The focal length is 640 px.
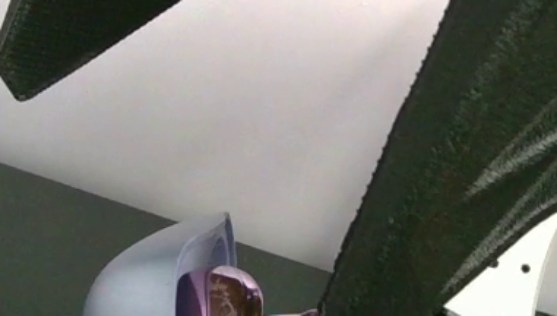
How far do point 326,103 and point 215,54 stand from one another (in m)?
0.13

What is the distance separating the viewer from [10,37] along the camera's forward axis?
0.12 metres

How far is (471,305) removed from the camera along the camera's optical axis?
37.2 cm

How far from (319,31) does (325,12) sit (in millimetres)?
21

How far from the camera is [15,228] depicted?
0.63 meters

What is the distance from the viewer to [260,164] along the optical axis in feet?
2.35

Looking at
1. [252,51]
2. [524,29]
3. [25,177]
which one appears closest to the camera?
[524,29]

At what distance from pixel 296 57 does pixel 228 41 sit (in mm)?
75

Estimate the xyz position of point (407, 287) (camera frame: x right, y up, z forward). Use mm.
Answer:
(15, -15, 75)

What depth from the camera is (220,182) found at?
73.4 centimetres

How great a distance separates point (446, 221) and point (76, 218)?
646 mm

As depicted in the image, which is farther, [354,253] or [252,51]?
[252,51]

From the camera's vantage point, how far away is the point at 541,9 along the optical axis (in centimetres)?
6.2

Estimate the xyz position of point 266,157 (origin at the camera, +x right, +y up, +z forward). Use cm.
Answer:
(-1.2, 0.2, 71.4)

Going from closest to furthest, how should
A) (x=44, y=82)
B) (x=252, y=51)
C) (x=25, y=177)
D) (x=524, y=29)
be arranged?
(x=524, y=29), (x=44, y=82), (x=252, y=51), (x=25, y=177)

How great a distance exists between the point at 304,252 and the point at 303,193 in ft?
0.23

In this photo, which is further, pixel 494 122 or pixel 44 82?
pixel 44 82

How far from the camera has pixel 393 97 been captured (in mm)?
660

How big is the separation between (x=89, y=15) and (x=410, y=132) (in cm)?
8.4

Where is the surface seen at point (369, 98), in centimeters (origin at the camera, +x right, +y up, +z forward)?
(9.6, 6.3, 66.5)

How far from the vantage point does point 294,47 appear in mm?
669

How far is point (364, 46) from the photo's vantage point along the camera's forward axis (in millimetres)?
649
